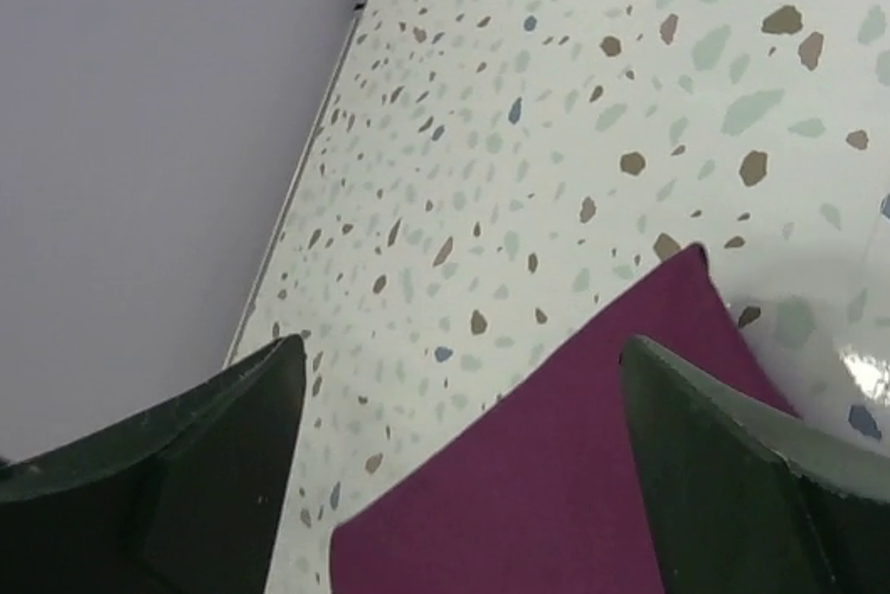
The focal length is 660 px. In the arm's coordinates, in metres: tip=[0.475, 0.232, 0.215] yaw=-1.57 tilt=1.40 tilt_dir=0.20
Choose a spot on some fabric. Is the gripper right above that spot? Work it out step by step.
Fabric: pixel (508, 556)
Going straight down, the gripper lands at: (828, 456)
Error right in the picture ≈ -0.128 m
Error up in the picture ≈ -0.037 m
Picture right, in the arm's axes = (cos(yaw), sin(yaw)) = (cos(-1.57), sin(-1.57)) = (0.001, -1.000)
Picture up, in the arm's axes = (-sin(yaw), cos(yaw)) = (1.000, 0.001)
Move = error right * picture right + error up * picture up = -0.128 * (0.001, -1.000) + (-0.037) * (1.000, 0.001) = (-0.037, 0.128) m
New position = tip + move = (0.475, 0.232) + (-0.037, 0.128) = (0.438, 0.360) m
Length of the move = sqrt((-0.037)^2 + 0.128^2) = 0.133 m
Lined up (within 0.02 m)? 0.133 >= 0.02, so no
